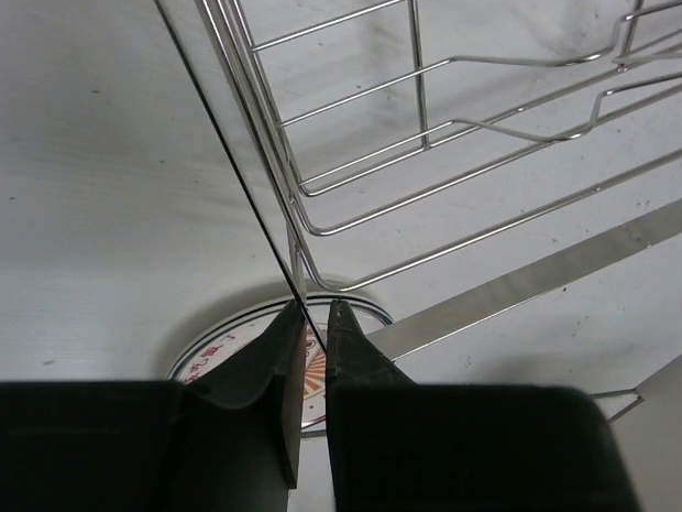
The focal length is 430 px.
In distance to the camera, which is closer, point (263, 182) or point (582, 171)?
point (263, 182)

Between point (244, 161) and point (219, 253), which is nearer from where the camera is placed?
point (244, 161)

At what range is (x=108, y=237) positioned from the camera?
21.9 cm

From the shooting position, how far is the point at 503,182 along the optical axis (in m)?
0.292

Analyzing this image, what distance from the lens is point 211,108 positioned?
190 millimetres

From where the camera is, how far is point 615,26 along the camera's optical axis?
0.776ft

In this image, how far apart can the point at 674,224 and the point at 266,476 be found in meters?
0.224

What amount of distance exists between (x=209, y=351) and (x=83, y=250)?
105 mm

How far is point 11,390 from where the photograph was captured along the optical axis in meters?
0.034

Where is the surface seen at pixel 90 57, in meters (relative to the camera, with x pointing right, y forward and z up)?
(-0.096, 0.163, 0.076)

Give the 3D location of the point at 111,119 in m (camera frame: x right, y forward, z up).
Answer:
(-0.097, 0.181, 0.058)

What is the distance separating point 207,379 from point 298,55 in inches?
6.14

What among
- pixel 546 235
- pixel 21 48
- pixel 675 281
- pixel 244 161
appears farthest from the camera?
pixel 675 281

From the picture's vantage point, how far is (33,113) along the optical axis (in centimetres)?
16.9

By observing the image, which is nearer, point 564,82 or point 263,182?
point 263,182

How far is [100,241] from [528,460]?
0.234 metres

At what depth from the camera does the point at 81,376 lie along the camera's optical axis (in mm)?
283

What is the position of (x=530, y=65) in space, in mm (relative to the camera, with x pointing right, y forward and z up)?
(103, 235, 103)

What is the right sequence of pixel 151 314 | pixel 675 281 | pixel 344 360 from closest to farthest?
pixel 344 360 → pixel 151 314 → pixel 675 281

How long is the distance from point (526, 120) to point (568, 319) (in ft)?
1.004

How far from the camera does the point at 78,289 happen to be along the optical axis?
0.234 m

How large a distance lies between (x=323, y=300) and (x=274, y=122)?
0.125 metres

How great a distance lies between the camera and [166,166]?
0.204 m
